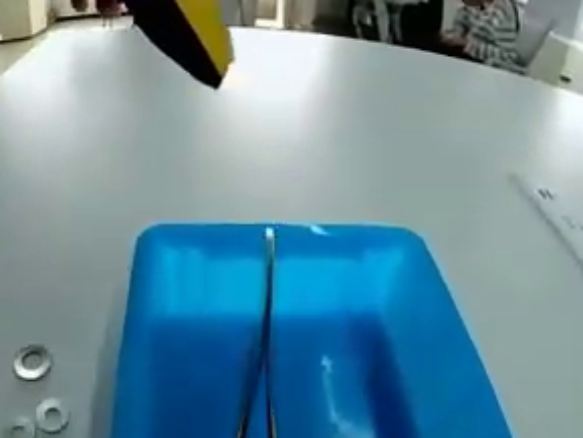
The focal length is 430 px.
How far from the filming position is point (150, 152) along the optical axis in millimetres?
315

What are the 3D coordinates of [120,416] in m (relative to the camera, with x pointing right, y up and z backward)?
(-0.047, -0.054, -0.101)

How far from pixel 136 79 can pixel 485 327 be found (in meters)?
0.421

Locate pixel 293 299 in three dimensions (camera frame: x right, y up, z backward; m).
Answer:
(0.001, -0.037, -0.194)

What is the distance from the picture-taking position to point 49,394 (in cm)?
14.9

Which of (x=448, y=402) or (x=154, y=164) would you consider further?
(x=154, y=164)

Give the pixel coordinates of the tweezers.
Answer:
[265, 352]

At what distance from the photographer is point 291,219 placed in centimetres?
27.0

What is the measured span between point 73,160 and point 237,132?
0.137 metres

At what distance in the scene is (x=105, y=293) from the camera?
0.656 feet

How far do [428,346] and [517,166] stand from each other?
12.38 inches

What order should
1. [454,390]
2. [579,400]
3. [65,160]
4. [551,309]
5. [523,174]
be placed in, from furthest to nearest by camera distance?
[523,174], [65,160], [551,309], [579,400], [454,390]

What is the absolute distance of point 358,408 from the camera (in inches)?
6.57

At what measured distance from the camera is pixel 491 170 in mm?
374

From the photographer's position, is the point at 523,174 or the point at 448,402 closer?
the point at 448,402

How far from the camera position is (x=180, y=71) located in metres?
0.474

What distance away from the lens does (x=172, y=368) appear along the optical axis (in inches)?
6.73

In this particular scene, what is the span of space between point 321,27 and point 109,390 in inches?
110.75
